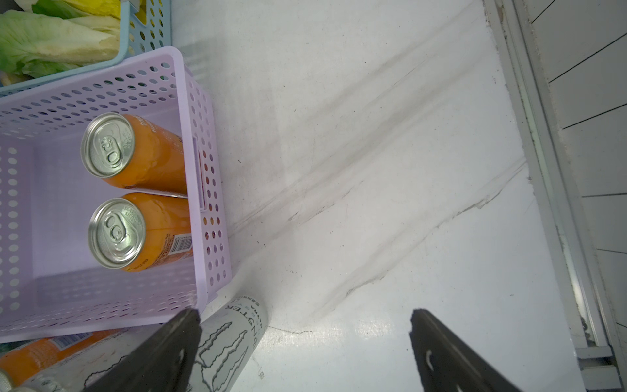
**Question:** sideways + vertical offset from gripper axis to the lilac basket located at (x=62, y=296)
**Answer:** Left: 34.8 cm, then down: 17.0 cm

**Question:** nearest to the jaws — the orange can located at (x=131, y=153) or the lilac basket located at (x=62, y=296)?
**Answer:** The orange can

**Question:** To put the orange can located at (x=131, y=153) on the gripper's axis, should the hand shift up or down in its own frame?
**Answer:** Up

